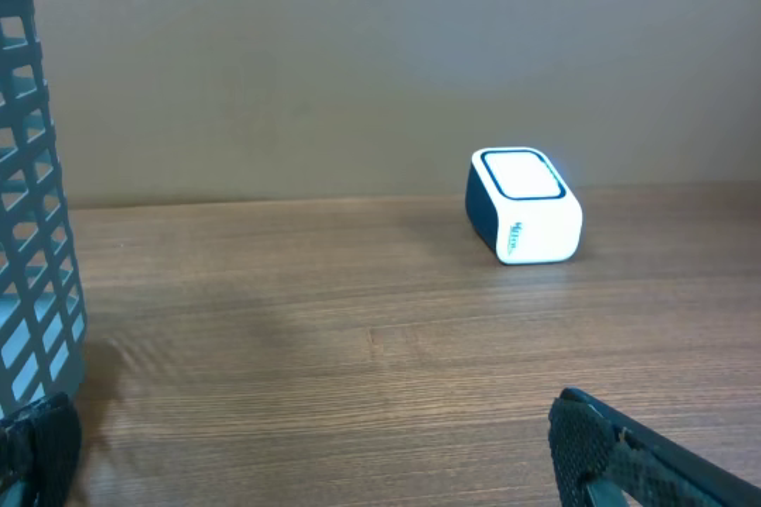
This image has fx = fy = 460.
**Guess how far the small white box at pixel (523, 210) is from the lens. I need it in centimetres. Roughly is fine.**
45cm

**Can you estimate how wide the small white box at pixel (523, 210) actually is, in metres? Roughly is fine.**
0.12m

